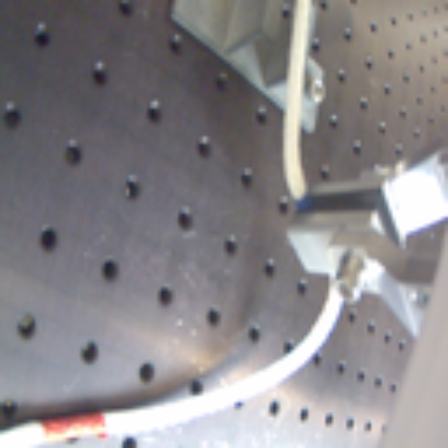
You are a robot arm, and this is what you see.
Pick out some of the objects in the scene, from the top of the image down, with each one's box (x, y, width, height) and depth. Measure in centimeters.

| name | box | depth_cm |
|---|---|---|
| metal bracket | [172, 0, 154, 133] | 13.7 |
| white cable | [0, 287, 343, 161] | 13.3 |

